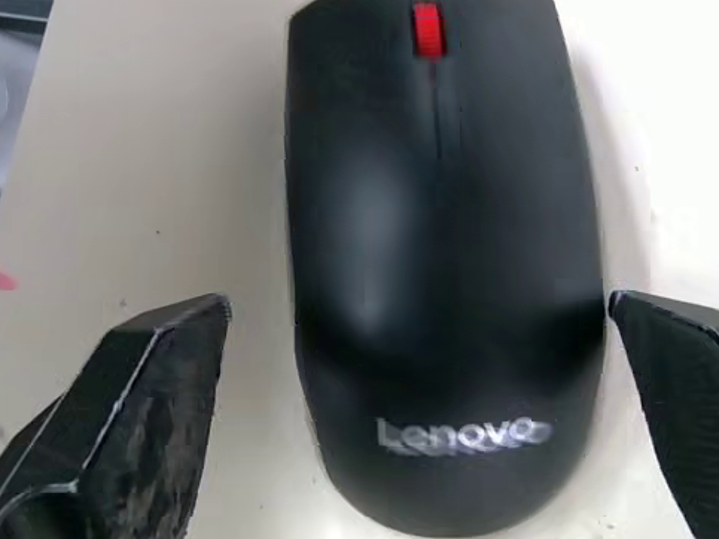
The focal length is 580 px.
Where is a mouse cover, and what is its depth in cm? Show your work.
Location: (442, 241)
Endpoints: (291, 261), (600, 243)
Apparent size = √((600 − 291)² + (261 − 243)²) = 310 px
Actual size ≈ 5.8 cm
Depth = focal length × actual size ÷ apparent size = 580 × 5.8 ÷ 310 = 10.9 cm
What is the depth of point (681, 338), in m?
0.08
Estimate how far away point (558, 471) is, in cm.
10.3
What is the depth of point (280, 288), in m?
0.12
